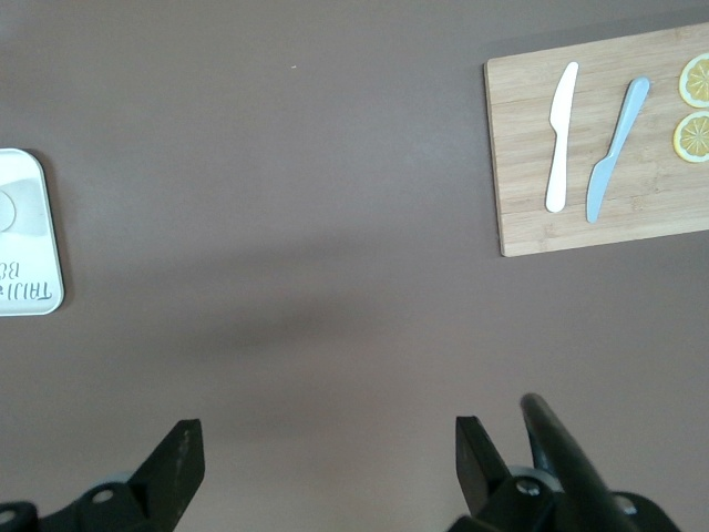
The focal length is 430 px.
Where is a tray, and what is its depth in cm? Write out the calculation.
Pixel: (28, 237)
Edges: (32, 155), (32, 315)
Apparent size = 315 - 155 = 160 px
Real size: about 21.5 cm
Distance from the camera = focal length * real size / apparent size = 430 * 21.5 / 160 = 57.8 cm
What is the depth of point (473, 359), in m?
0.578
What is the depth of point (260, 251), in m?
0.564
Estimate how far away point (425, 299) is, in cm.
56.6
